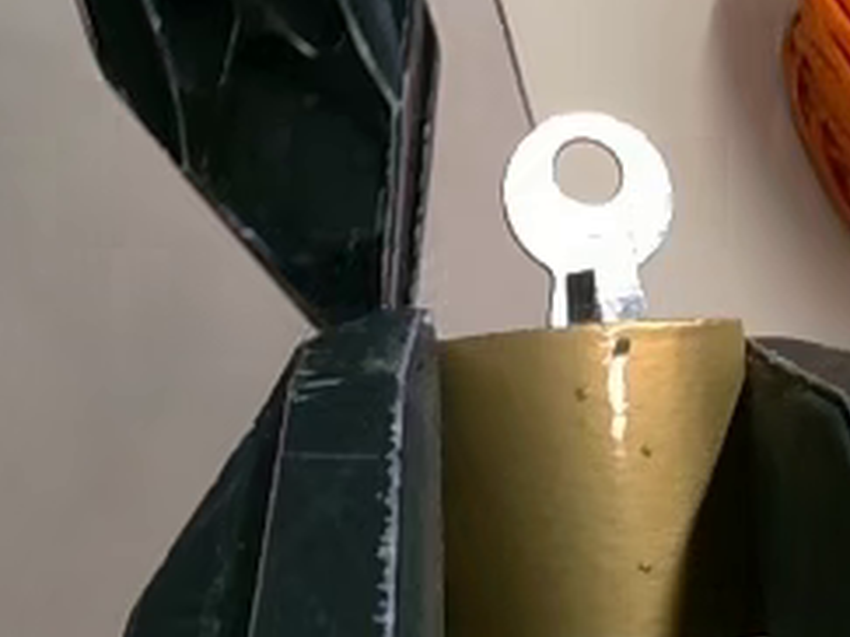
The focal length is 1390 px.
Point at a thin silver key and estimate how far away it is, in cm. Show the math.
Position in the image: (589, 218)
Endpoints: (505, 218), (669, 218)
Apparent size = 669 − 505 = 164 px
Actual size ≈ 1.3 cm
Distance from the camera = focal length × actual size / apparent size = 1390 × 1.3 / 164 = 11.0 cm
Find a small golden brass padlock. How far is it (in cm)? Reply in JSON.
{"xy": [589, 491], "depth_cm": 9.1}
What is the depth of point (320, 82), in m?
0.11
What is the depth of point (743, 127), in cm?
47.9
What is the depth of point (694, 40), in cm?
48.8
